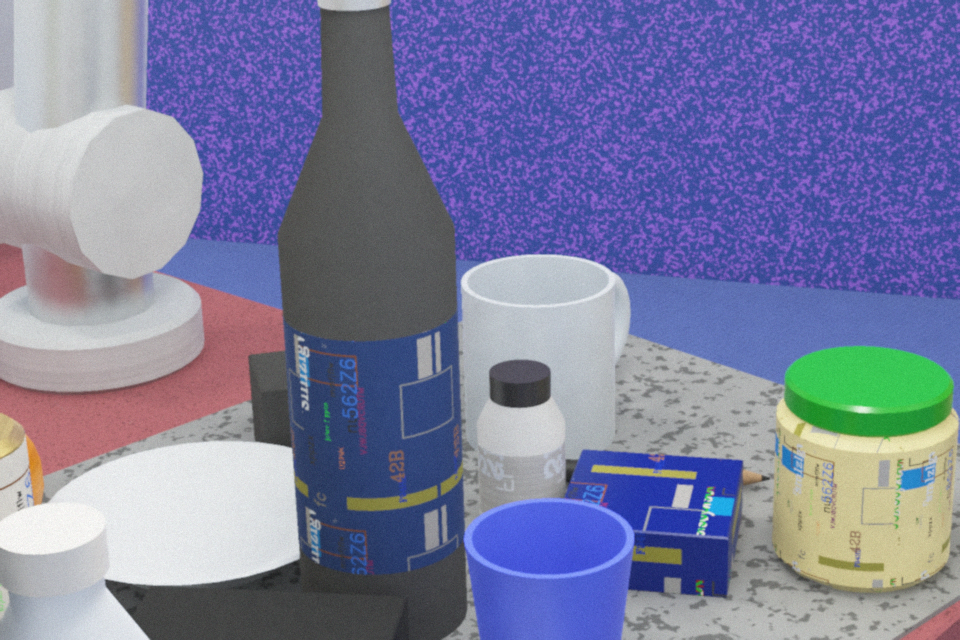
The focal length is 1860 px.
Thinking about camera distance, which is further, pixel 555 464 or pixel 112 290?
pixel 112 290

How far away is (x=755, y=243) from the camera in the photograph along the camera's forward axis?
326.8 cm

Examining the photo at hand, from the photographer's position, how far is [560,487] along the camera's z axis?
0.911 metres

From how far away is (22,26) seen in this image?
108.5 cm

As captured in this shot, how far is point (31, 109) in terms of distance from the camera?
3.577 feet

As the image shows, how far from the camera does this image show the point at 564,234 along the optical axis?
11.062 feet

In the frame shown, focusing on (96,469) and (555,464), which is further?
(96,469)

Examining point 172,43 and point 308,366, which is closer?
point 308,366

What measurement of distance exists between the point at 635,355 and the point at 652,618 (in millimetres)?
317

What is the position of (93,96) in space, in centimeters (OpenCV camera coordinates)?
(-22.6, -13.1, 108.5)

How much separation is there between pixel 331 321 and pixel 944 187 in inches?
99.03

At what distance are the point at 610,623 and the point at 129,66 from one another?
0.525 metres

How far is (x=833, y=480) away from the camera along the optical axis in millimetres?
845

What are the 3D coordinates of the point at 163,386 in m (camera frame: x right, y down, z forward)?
(-0.192, 0.040, 1.126)

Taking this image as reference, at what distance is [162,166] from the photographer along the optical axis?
111.0 cm

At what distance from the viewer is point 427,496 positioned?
0.808 metres

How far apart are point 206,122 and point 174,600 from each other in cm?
277.9
